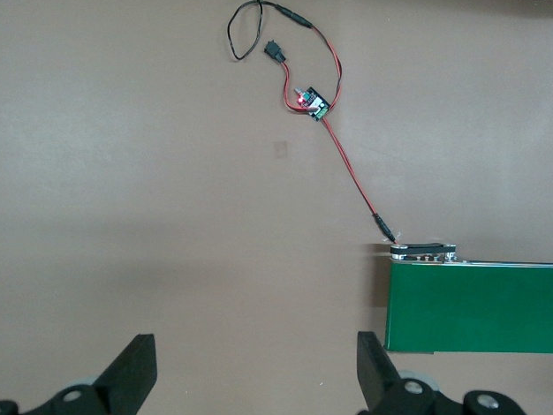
**Question:** Find the depth of the spot at pixel (513, 124). Use a full sentence.
**Answer:** Measured from the camera, the spot at pixel (513, 124) is 59.6 centimeters away.

**Question:** Find the depth of the spot at pixel (4, 326). Use a full sentence.
**Answer:** Measured from the camera, the spot at pixel (4, 326) is 60.6 centimeters away.

**Question:** Find the depth of the spot at pixel (117, 145). Use a full sentence.
**Answer:** Measured from the camera, the spot at pixel (117, 145) is 58.3 centimeters away.

**Question:** Find the depth of the spot at pixel (110, 343). Use a full sentence.
**Answer:** Measured from the camera, the spot at pixel (110, 343) is 61.5 centimeters away.

**Question:** Find the depth of the spot at pixel (128, 288). Use a full sentence.
**Answer:** Measured from the camera, the spot at pixel (128, 288) is 60.7 centimeters away.

**Question:** Find the depth of the spot at pixel (282, 49). Use a full sentence.
**Answer:** Measured from the camera, the spot at pixel (282, 49) is 57.5 centimeters away.

**Question:** How far back from the lens is the spot at pixel (431, 367)? Use a full sentence.
**Answer:** The spot at pixel (431, 367) lies at roughly 63.5 centimeters from the camera.

